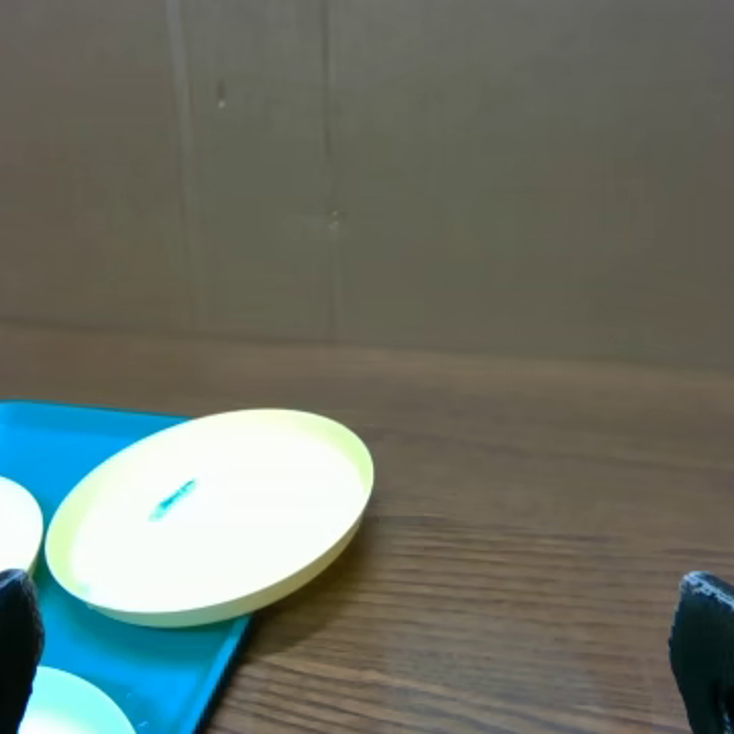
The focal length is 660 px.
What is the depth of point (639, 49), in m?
0.497
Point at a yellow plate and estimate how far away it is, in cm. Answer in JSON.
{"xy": [211, 518], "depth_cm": 39.6}
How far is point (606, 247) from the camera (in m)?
0.560
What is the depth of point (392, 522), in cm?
40.3
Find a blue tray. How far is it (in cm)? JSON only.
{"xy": [35, 441], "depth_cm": 49.4}
